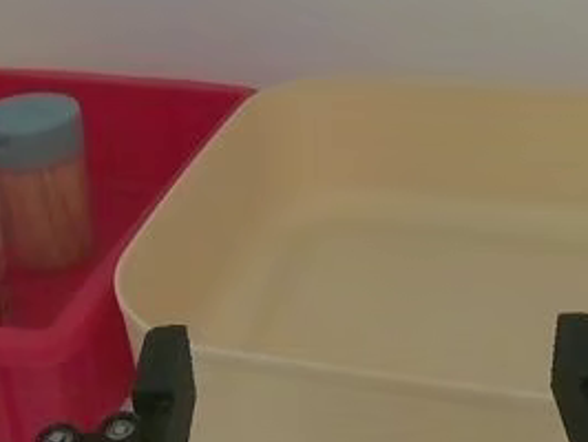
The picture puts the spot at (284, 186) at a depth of 19.4 inches.
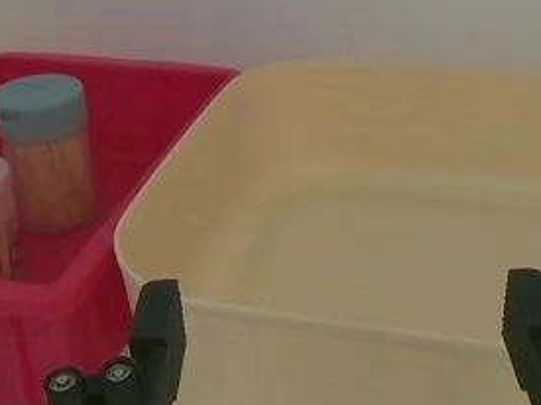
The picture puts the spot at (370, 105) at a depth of 19.1 inches.
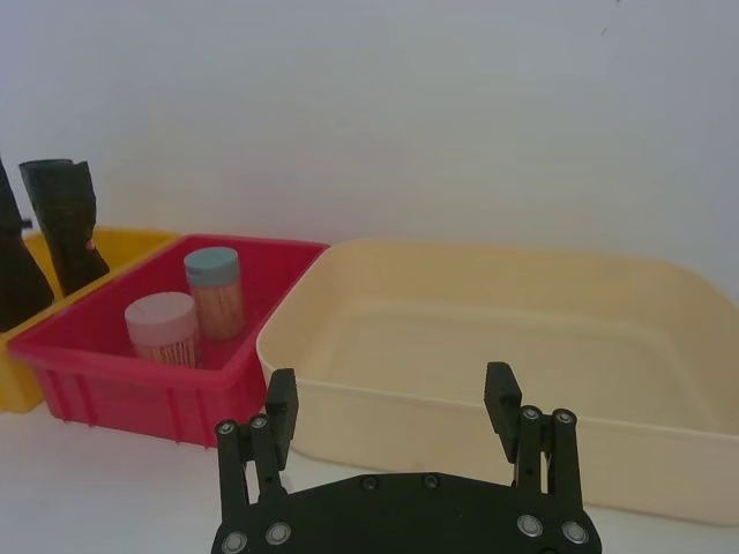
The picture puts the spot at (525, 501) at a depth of 4.2 inches.
